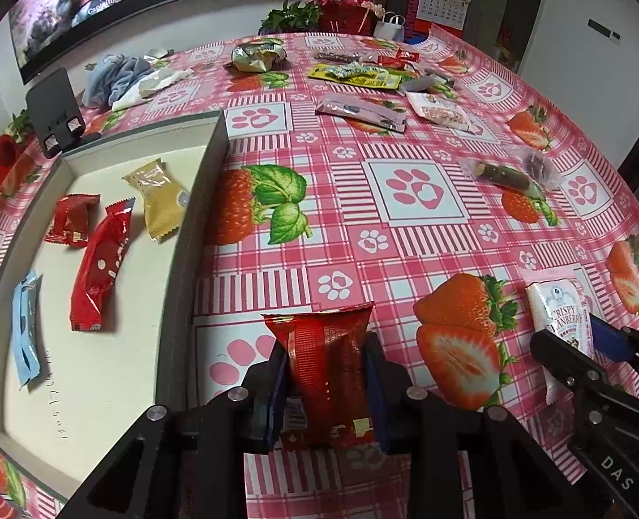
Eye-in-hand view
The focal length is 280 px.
How far off is the cranberry packet at (559, 312) from whoever took this picture (cm)? Just the number.
Answer:
11.6
How much more remote from the camera is the grey tray at (185, 263) than the red snack packet at (324, 370) (cm)? Just the number.
Answer:
2.5
Work out whether the gold packet at (158, 198) or the spot at (323, 173) is the more distant one.
Answer:
spot at (323, 173)
What's the depth of the spot at (427, 151) in this frame (cm)? Just the number.
Answer:
22.1
What's the distance to the spot at (543, 230) from the camera position (cm)? Just the number.
Answer:
18.2
Check whether the spot at (269, 86) lies at a greater depth than the spot at (420, 252).
Answer:
Yes.
distance from camera to the spot at (485, 147) (cm)? Just the number.
Answer:
24.0
Distance of the grey tray at (185, 263) relative to the cranberry packet at (559, 312) (cm)? Just the number.
Answer:
21.4
